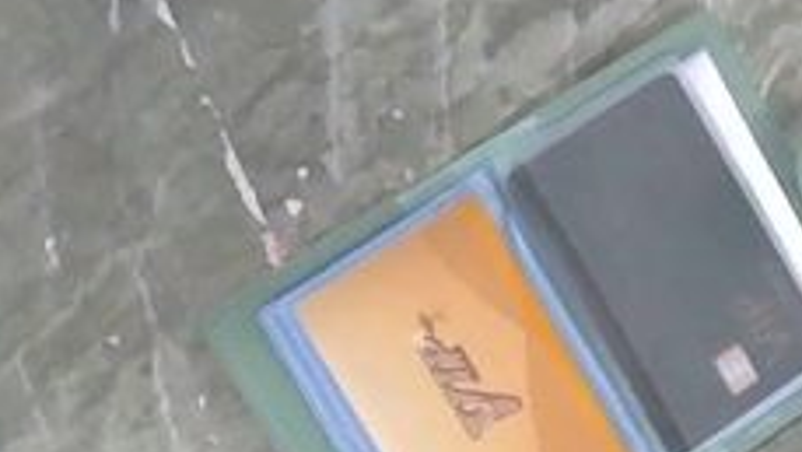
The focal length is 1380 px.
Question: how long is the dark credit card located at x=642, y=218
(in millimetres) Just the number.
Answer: 86

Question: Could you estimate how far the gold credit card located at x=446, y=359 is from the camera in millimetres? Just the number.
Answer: 338

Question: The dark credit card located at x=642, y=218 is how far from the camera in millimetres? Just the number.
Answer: 349

